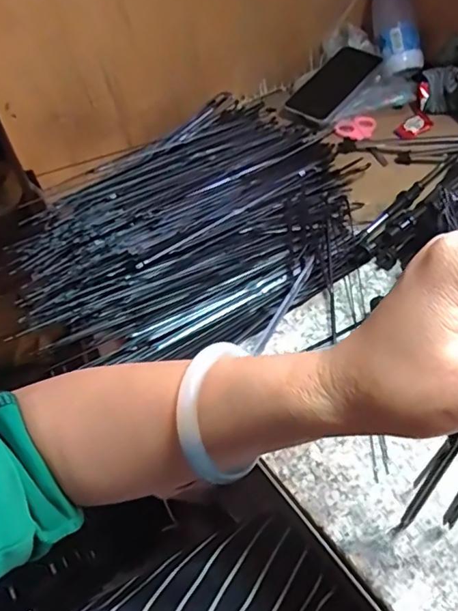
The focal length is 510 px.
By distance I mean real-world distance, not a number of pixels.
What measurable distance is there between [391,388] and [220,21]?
644 millimetres

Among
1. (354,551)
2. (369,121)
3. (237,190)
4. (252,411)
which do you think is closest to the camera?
(252,411)

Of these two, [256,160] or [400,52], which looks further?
[400,52]

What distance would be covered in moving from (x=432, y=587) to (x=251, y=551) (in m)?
0.198

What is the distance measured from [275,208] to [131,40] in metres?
0.279

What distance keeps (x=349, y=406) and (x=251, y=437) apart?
60 mm

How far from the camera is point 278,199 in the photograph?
572 millimetres

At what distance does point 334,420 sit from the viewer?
0.675 ft

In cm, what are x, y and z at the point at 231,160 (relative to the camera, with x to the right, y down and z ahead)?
(0.5, -17.1, 60.9)

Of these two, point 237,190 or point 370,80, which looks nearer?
point 237,190

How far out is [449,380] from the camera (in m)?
0.174

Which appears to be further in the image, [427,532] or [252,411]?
[427,532]

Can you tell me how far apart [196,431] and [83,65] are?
536 millimetres

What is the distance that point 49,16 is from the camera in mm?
557

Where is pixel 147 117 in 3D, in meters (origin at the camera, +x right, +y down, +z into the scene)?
(-0.111, -0.261, 0.731)

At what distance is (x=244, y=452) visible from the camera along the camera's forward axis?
0.826 feet

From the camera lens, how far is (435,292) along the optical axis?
0.178 meters

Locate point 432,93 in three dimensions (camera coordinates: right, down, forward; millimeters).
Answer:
(290, -301, 716)

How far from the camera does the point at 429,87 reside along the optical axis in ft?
2.332

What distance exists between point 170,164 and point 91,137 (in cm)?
16.2

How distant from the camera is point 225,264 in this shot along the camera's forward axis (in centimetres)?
52.6

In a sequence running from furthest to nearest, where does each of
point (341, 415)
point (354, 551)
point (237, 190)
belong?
point (237, 190)
point (354, 551)
point (341, 415)

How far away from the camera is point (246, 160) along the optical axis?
61.3 cm
